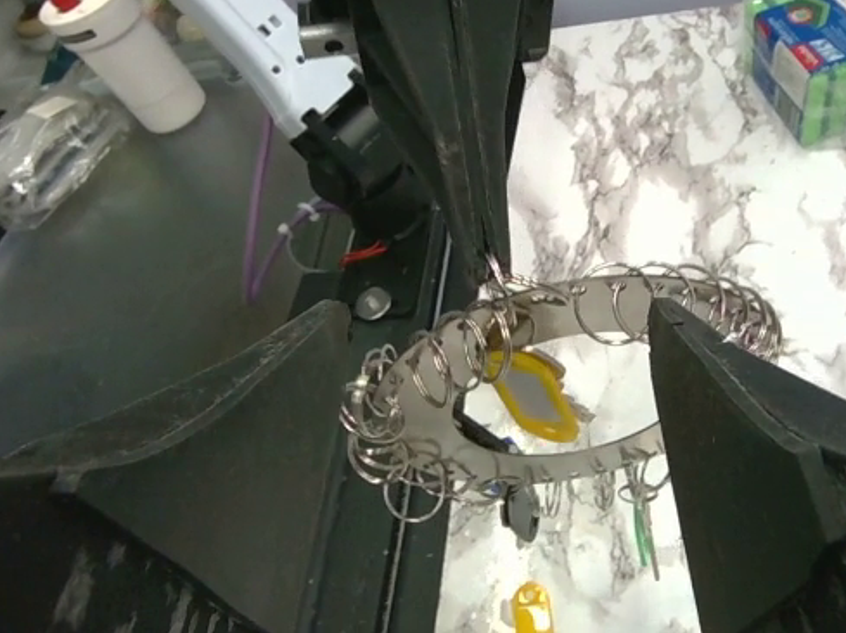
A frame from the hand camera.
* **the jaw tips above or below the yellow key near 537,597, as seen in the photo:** above
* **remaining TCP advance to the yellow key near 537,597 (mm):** 7
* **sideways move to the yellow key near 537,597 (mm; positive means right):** 14
